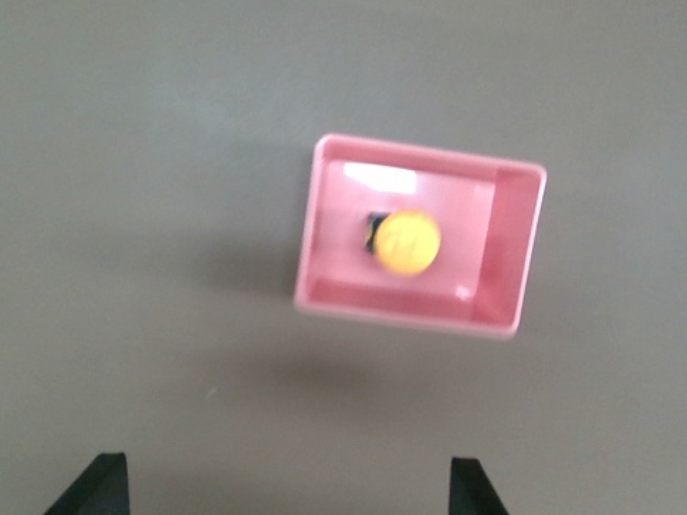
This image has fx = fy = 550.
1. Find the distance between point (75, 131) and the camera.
392 mm
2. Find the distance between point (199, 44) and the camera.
392 mm
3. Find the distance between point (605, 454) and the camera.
449 mm
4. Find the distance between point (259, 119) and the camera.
401 mm
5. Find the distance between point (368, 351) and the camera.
427 mm
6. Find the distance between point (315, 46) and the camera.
398 mm
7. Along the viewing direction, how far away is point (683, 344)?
443 mm
